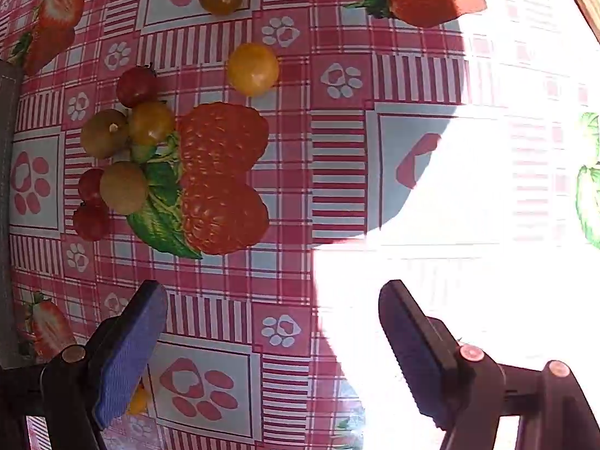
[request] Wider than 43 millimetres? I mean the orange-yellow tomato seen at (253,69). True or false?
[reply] False.
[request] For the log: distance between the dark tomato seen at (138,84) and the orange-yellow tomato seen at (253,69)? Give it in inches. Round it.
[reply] 2 inches.
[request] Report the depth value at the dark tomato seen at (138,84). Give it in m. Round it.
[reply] 0.15 metres.
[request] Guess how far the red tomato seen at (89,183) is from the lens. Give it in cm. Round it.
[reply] 16 centimetres.
